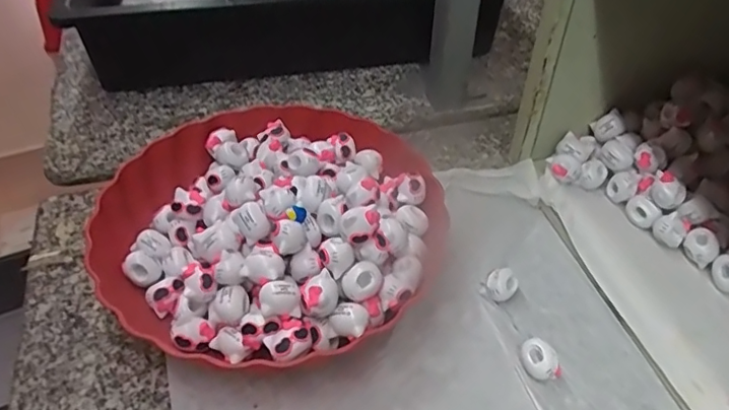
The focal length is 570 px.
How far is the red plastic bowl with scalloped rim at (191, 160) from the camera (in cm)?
42.1
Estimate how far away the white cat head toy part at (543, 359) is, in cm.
36.7
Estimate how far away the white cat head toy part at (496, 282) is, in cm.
40.8
